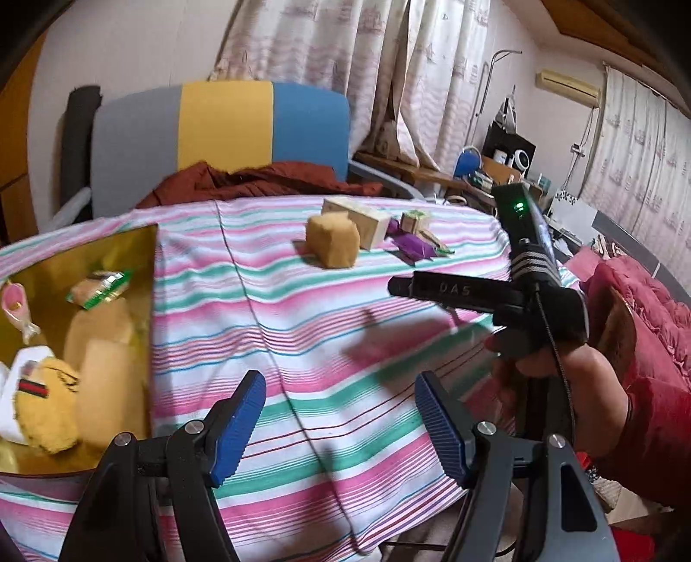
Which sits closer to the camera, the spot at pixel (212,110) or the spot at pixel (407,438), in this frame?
the spot at pixel (407,438)
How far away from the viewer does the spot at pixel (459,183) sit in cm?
around 130.1 centimetres
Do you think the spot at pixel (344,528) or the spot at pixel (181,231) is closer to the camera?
the spot at pixel (344,528)
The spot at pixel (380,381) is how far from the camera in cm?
around 20.3 centimetres
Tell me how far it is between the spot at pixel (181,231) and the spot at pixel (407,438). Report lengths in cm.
around 39.2 centimetres
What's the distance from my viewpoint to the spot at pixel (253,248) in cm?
around 34.2 centimetres
